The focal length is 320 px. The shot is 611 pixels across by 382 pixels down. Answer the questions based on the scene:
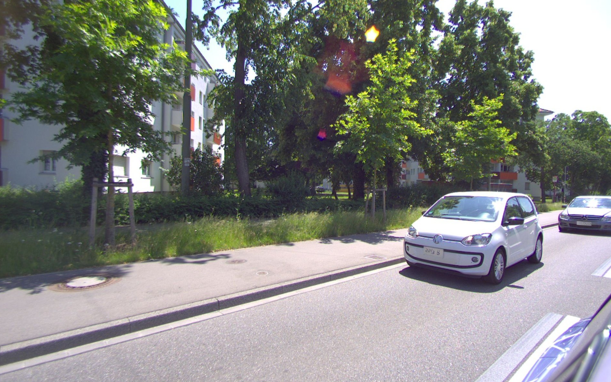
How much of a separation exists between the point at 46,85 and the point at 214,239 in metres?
4.03

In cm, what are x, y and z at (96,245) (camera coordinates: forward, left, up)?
(569, 372, -93)

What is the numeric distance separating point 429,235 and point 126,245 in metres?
5.72

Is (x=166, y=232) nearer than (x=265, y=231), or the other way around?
(x=166, y=232)

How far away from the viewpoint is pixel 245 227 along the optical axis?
800cm

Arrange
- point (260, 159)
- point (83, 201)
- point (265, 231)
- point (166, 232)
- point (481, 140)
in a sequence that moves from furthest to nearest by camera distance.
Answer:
point (260, 159) > point (481, 140) > point (83, 201) > point (265, 231) > point (166, 232)

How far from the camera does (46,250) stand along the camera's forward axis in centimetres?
516

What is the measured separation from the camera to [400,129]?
1079 cm

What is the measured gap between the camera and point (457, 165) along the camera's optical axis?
16.5 metres

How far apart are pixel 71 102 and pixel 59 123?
1.50ft

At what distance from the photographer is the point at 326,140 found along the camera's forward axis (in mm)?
20877

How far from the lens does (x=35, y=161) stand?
5.69 meters

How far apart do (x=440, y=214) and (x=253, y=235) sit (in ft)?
13.4

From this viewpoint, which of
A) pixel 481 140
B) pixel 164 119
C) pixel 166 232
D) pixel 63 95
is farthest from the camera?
pixel 164 119

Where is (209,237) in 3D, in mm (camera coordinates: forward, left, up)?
(6965, 2078, -969)

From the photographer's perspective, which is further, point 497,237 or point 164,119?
point 164,119

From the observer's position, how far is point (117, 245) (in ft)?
21.3

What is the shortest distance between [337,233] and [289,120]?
1369cm

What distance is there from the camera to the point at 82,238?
582cm

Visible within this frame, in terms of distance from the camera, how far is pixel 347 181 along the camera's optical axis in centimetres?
2928

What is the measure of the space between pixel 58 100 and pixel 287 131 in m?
16.6

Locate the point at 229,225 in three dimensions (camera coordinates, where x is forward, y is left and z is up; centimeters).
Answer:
(759, 180, -78)

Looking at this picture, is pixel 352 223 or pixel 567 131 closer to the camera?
pixel 352 223
